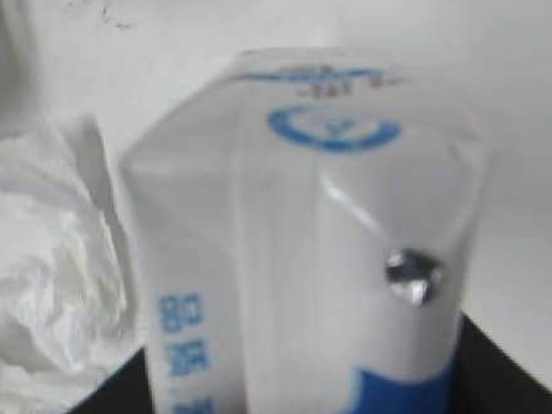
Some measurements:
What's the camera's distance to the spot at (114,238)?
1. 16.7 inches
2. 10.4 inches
2. 10.4 inches
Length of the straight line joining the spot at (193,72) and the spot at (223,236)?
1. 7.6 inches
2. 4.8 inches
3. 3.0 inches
1. 7.6 inches
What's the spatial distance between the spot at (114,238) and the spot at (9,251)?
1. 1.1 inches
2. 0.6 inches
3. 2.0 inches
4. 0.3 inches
3. 2.0 inches
